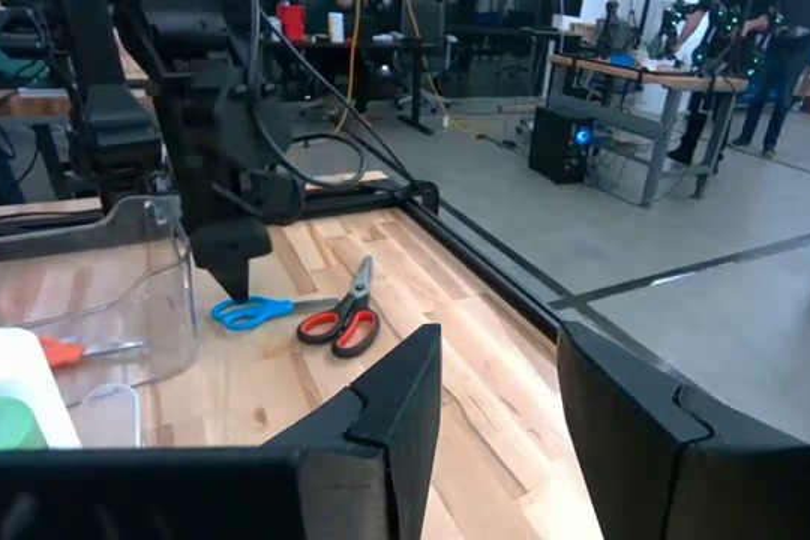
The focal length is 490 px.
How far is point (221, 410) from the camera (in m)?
0.386
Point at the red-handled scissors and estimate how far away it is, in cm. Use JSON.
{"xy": [327, 327], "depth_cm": 48.8}
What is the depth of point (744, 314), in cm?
223.9
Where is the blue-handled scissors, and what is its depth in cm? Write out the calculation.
Position in the image: (242, 317)
Edges: (214, 319), (332, 298)
Span in pixels = sqrt((332 - 214)^2 + (319 - 298)^2) = 120 px
Real span: about 11.7 cm
Depth = focal length * real span / span in pixels = 490 * 11.7 / 120 = 47.8 cm
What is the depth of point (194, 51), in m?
0.389
